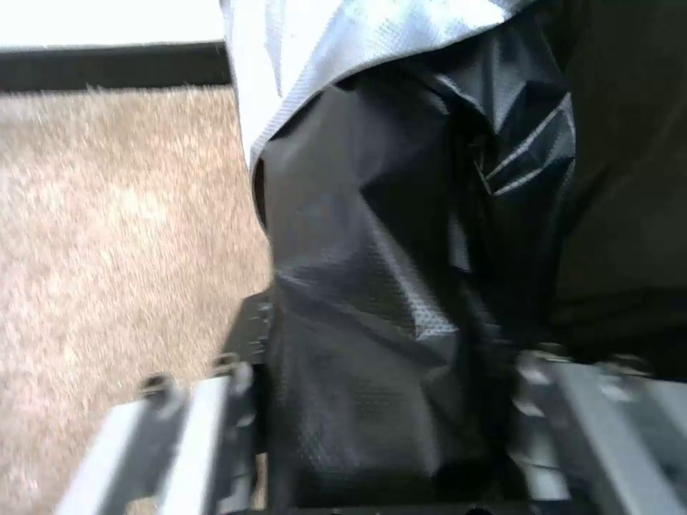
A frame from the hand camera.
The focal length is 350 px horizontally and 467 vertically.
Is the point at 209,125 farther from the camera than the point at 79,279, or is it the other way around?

the point at 209,125

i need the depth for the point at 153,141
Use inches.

18.0 inches

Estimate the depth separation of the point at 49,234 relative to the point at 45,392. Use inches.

2.5 inches

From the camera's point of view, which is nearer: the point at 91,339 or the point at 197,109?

the point at 91,339

